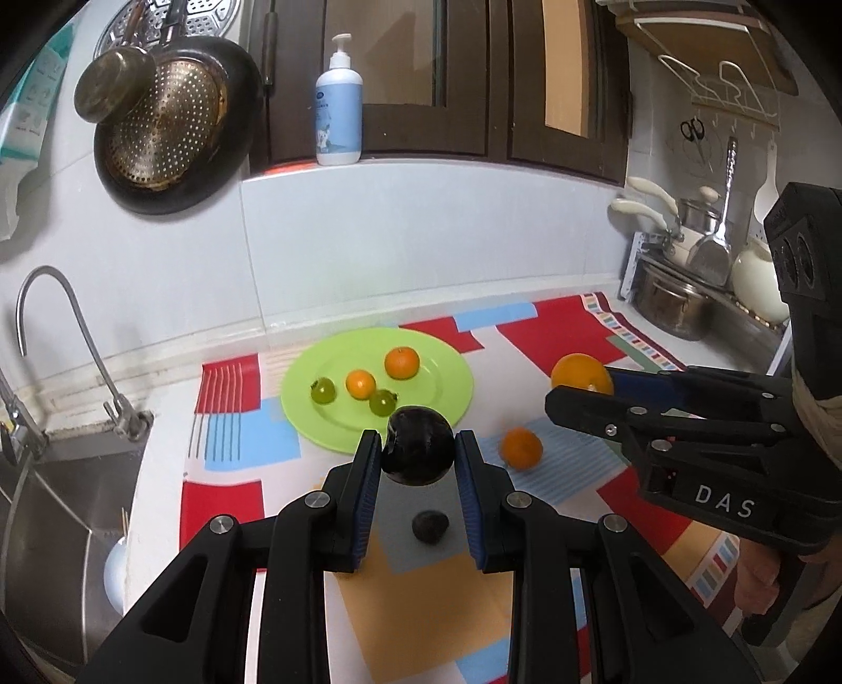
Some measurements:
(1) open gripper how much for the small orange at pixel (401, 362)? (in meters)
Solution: 0.042 m
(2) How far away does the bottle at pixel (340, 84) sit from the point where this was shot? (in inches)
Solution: 10.8 in
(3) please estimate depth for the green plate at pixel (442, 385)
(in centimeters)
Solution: 37.3 cm
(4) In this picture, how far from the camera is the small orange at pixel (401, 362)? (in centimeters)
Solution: 37.7 cm
